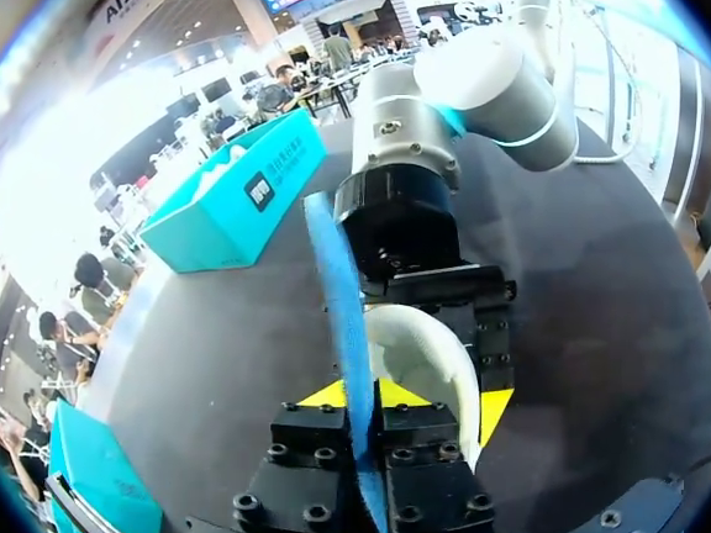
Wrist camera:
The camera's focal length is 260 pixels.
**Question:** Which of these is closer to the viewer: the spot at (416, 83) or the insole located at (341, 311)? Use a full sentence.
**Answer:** Out of the spot at (416, 83) and the insole located at (341, 311), closest to the camera is the insole located at (341, 311).

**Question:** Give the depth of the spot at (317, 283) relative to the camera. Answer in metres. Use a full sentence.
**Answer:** Seen from the camera, the spot at (317, 283) lies at a depth of 0.315 m.

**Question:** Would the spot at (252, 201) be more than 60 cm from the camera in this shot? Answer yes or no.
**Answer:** no

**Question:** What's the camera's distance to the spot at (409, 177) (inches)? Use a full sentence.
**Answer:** The camera is separated from the spot at (409, 177) by 4.6 in.

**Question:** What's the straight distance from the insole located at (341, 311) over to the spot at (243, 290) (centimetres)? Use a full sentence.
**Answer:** The Euclidean distance from the insole located at (341, 311) to the spot at (243, 290) measures 31.9 cm.

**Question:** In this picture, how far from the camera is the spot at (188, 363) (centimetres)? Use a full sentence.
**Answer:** The range from the camera to the spot at (188, 363) is 30.6 cm.

